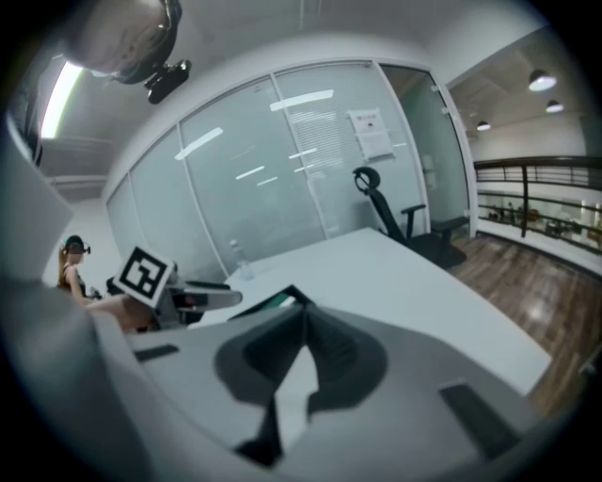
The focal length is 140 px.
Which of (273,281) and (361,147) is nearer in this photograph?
(273,281)

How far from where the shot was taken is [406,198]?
3.805 ft

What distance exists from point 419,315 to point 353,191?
1098 mm

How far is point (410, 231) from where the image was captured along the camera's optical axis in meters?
1.120

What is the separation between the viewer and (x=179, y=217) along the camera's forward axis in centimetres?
122.9

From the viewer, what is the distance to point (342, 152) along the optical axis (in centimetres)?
108.1

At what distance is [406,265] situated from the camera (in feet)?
1.354

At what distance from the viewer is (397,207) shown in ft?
3.883

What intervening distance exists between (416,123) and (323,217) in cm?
155.1

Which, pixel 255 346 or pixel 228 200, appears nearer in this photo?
pixel 255 346

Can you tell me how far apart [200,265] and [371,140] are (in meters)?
2.116

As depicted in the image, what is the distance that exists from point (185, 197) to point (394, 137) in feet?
6.979

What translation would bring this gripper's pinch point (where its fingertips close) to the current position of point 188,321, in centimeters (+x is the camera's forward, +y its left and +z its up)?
(6.7, 18.5, -8.5)

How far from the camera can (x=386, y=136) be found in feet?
3.351

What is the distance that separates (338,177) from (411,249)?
0.838 meters

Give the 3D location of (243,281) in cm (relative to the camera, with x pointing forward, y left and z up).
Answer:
(73.7, 34.8, -24.8)

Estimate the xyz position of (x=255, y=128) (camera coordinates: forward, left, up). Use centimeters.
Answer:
(103.0, 44.1, 96.4)

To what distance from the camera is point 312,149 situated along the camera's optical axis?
3.540 ft

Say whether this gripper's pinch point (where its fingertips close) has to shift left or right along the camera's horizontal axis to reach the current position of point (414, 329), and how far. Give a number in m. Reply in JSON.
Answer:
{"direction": "right", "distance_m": 0.231}

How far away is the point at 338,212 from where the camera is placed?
120.4cm

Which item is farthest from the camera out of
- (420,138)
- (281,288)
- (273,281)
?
(420,138)

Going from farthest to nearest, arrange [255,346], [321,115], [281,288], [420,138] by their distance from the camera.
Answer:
[420,138] > [321,115] > [281,288] > [255,346]

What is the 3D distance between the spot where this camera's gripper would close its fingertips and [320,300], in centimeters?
34.8

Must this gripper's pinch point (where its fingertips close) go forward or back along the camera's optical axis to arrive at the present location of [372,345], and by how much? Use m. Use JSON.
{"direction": "back", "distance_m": 0.049}

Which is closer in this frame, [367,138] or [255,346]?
[255,346]

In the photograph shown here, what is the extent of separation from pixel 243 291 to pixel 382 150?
150.0 cm

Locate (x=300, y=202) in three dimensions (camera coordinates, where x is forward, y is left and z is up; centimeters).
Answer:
(118.7, 4.1, 29.8)
